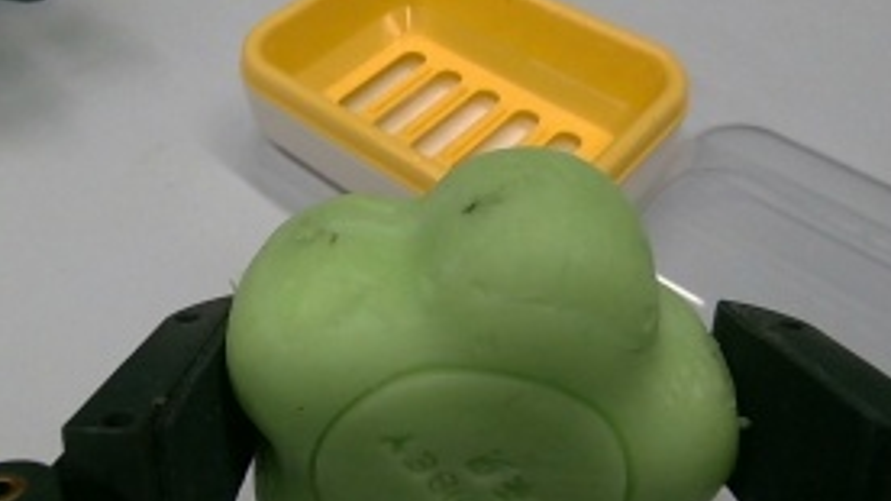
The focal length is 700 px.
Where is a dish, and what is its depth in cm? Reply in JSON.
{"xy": [469, 69], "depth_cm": 25.7}
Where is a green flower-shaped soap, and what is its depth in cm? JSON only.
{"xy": [479, 373], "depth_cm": 7.2}
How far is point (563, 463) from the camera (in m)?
0.077
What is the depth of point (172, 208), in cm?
23.7
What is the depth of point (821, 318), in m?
0.204
